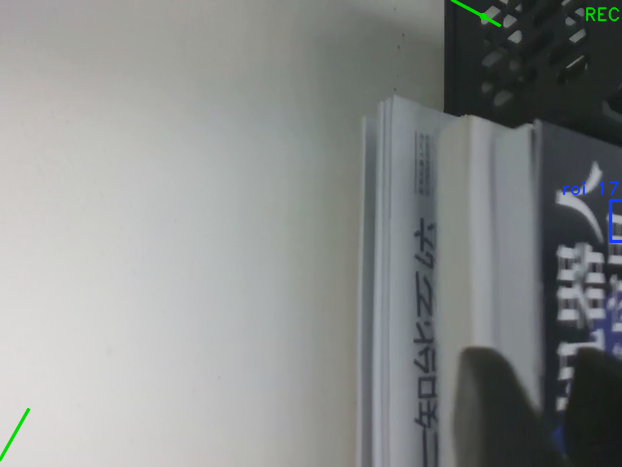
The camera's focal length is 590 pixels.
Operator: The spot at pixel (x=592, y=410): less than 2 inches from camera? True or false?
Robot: False
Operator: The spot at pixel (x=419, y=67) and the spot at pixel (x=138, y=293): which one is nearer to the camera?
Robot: spot at pixel (x=138, y=293)
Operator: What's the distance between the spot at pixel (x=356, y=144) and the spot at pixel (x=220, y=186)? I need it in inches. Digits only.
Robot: 3.8
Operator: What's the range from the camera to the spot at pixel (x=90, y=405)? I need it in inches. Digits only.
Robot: 9.1
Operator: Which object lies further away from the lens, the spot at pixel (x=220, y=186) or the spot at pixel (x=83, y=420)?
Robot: spot at pixel (x=220, y=186)
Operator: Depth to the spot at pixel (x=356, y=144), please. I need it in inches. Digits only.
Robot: 13.4
